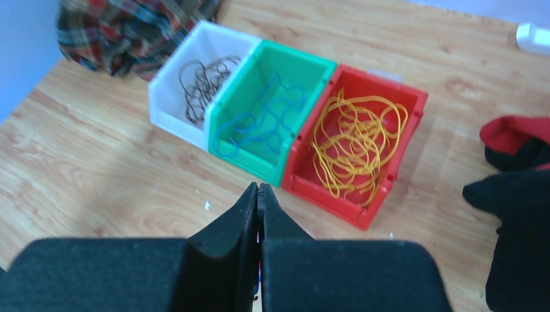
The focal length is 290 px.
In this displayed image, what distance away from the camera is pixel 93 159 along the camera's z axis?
49.0 cm

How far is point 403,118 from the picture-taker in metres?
0.379

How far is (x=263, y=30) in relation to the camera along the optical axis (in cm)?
54.4

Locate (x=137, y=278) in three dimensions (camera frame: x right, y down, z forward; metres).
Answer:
(-0.015, 0.013, 0.031)

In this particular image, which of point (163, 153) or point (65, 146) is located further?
point (65, 146)

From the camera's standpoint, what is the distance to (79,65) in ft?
1.936

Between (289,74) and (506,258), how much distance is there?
34.7 centimetres

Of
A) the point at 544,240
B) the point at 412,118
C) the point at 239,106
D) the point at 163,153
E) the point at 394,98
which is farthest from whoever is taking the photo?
the point at 163,153

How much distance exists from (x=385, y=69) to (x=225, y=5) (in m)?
0.353

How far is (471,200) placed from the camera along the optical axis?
220mm

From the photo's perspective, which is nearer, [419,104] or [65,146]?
[419,104]

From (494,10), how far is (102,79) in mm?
707

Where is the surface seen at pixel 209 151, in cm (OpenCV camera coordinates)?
(-9.6, -0.6, 42.3)

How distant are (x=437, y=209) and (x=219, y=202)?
294mm

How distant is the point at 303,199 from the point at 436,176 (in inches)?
7.11

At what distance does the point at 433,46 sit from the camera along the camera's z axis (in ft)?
1.538

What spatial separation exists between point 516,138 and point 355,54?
257 mm

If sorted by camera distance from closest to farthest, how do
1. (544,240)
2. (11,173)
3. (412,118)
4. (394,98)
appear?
1. (544,240)
2. (412,118)
3. (394,98)
4. (11,173)

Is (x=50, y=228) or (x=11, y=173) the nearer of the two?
(x=50, y=228)

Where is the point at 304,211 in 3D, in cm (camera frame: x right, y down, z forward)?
(4.0, 7.6, 39.7)

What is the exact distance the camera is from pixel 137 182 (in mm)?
457

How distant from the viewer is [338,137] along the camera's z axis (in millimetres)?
409

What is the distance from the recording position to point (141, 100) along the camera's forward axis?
52.6 cm
